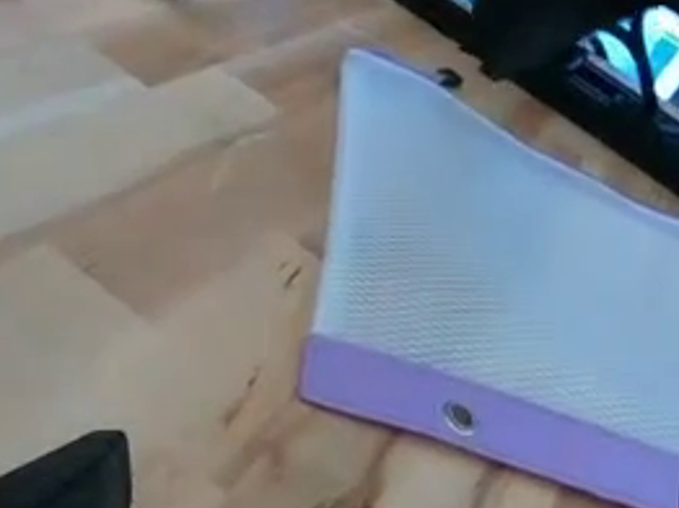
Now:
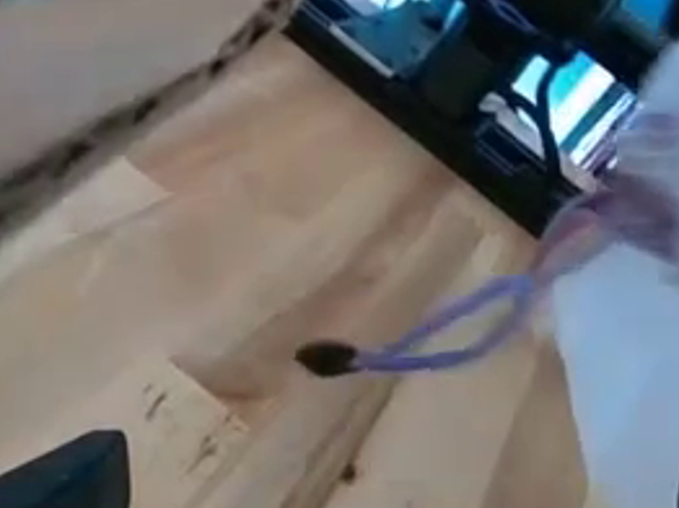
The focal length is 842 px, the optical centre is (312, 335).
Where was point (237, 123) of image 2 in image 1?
[340, 57]
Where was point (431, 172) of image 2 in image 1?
[526, 104]
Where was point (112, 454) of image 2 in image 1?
on the gripper
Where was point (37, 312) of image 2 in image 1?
[180, 199]
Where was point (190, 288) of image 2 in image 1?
[312, 188]
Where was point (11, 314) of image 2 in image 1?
[158, 200]
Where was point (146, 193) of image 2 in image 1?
[261, 110]
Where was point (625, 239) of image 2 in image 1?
moved
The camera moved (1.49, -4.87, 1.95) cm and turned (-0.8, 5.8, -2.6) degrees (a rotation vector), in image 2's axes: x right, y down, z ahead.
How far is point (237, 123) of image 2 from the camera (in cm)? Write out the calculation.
Match in image 1: (340, 57)
Lens distortion: small
With the camera's turn undone = (340, 57) rotated by (0.8, -5.8, 2.6) degrees = (268, 43)
Shift in y = 43 - 123 = -80 px
Pixels from centre = 43 - 335 = -292 px
Depth = (focal length × move down - pixels from centre × move ahead) / shift = (842 × (-4.87) - (-292) × 1.95) / (-80) = (-4100.54 - (-569.4)) / (-80) = -3531.14 / (-80) = 44.1 cm
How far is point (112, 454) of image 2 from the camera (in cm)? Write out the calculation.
Match in image 1: it moves with the camera, so can't triangulate
Depth ≈ 9.9 cm
